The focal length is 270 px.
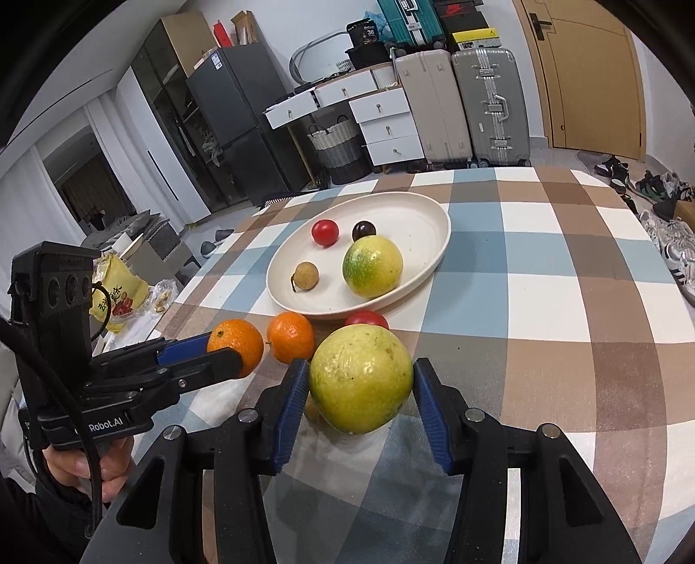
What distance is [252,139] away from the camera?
1703mm

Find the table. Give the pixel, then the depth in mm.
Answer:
(565, 304), 159 mm

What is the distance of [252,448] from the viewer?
6.5 cm

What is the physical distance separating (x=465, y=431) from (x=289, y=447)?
57 millimetres

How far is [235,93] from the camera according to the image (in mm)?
1381

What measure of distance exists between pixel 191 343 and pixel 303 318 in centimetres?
8.8

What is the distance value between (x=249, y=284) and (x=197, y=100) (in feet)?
7.844

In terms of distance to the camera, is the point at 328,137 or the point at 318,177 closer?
the point at 328,137

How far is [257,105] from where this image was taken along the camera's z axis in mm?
1518

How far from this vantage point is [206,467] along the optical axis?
62mm

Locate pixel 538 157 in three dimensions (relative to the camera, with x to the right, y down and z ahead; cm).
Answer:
(123.3, -98.9, 133.9)

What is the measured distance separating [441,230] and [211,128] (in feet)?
8.211

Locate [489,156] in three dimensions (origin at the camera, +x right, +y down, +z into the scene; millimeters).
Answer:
(759, -848, 1273)

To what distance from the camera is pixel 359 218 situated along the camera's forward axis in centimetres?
33.2

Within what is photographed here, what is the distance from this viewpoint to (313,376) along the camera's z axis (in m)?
0.108

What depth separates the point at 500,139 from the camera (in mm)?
1152

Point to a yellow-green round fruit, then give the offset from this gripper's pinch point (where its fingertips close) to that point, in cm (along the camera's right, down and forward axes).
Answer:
(361, 378), offset (-0.1, -0.7, -3.1)

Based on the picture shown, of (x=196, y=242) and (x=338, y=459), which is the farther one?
(x=196, y=242)

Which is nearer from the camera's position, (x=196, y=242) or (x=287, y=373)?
(x=287, y=373)
